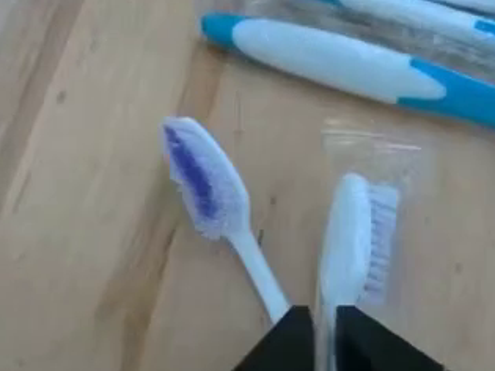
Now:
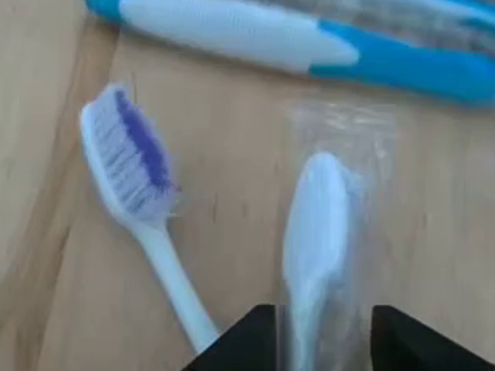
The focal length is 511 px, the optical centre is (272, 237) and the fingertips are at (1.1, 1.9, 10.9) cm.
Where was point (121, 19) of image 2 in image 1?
[232, 44]
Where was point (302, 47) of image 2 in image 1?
[393, 82]
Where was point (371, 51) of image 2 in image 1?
[456, 89]
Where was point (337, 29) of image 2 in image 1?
[426, 67]
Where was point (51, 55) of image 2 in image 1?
[165, 72]
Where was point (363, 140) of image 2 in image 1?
[438, 169]
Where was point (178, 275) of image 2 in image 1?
[269, 275]
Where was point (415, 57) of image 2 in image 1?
out of view
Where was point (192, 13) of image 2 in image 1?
[296, 43]
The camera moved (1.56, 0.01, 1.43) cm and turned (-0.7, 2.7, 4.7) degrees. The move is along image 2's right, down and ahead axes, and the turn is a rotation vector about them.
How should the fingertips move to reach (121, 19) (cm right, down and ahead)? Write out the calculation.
Match in image 1: (232, 44)
Lens distortion: small
Corrected for the turn = (232, 44) rotated by (0.7, -2.7, -4.7) degrees = (191, 41)
Shift in x = 191 - 121 = 70 px
Pixels from centre = 191 - 272 = -81 px
Depth = (focal length * move right - pixels from centre * move ahead) / shift = (511 * 1.56 - (-81) * 1.43) / 70 = (797.16 - (-115.83)) / 70 = 912.99 / 70 = 13.0 cm
Right of the camera = (x - centre x) * depth / focal length = (121 - 272) * 13.0 / 511 = -3.8 cm
Down from the camera = (y - centre y) * depth / focal length = (19 - 237) * 13.0 / 511 = -5.5 cm
From the fingertips = (right, down, depth) - fingertips = (-3.8, -5.5, 13.0) - (1.1, 1.9, 10.9) = (-4.9, -7.4, 2.1) cm
Would the fingertips close on that exact spot? no
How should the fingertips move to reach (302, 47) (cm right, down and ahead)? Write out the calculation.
Match in image 1: (393, 82)
Lens distortion: small
Corrected for the turn = (393, 82) rotated by (0.7, -2.7, -4.7) degrees = (355, 68)
Shift in x = 355 - 302 = 53 px
Pixels from centre = 355 - 272 = 83 px
Depth = (focal length * move right - pixels from centre * move ahead) / shift = (511 * 1.56 - 83 * 1.43) / 53 = (797.16 - 118.69) / 53 = 678.47 / 53 = 12.8 cm
Right of the camera = (x - centre x) * depth / focal length = (302 - 272) * 12.8 / 511 = 0.8 cm
Down from the camera = (y - centre y) * depth / focal length = (47 - 237) * 12.8 / 511 = -4.8 cm
From the fingertips = (right, down, depth) - fingertips = (0.8, -4.8, 12.8) - (1.1, 1.9, 10.9) = (-0.3, -6.7, 1.9) cm
Would the fingertips close on that exact spot? no
